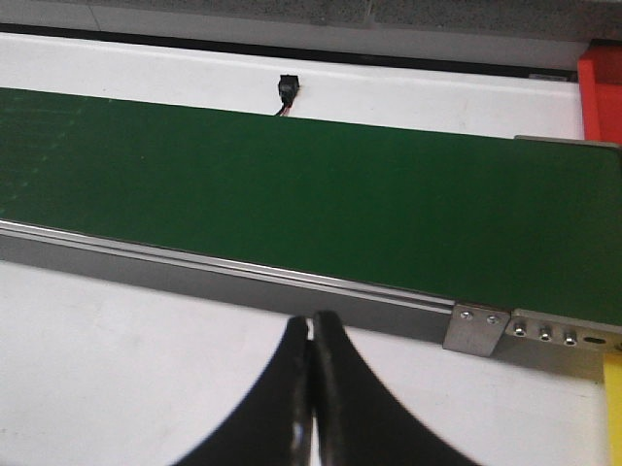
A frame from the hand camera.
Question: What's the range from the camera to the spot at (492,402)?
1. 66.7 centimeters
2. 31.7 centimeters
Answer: 2.

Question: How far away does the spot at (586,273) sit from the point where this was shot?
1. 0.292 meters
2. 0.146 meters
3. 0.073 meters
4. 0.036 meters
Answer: 1.

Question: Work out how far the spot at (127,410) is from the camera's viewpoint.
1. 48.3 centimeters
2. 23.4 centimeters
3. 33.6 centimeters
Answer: 3.

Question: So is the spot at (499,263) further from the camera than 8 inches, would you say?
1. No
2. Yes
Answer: 2.

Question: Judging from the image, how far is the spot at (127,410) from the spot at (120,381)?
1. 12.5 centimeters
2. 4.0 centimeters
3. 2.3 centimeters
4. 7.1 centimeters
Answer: 3.

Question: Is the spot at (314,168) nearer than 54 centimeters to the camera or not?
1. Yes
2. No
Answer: 1.

